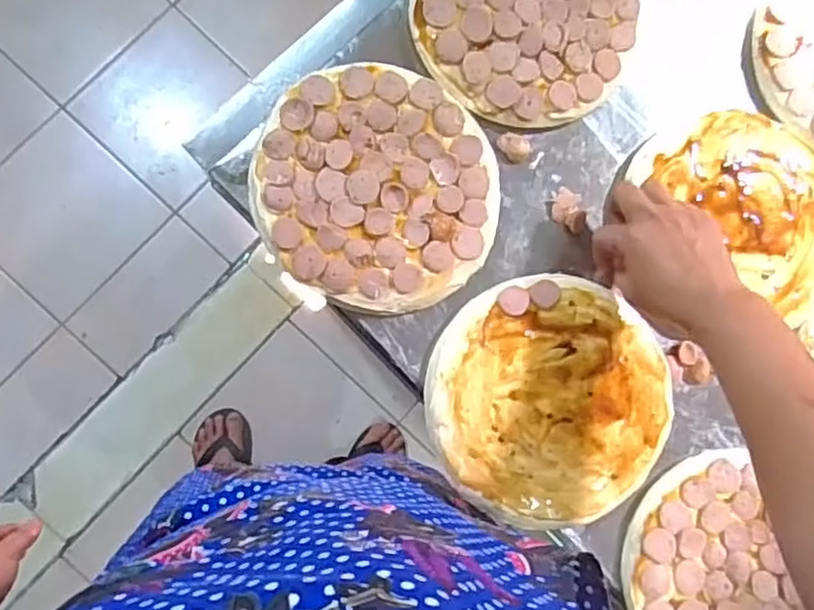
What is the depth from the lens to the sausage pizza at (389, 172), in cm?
54.5
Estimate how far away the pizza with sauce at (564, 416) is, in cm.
54.5
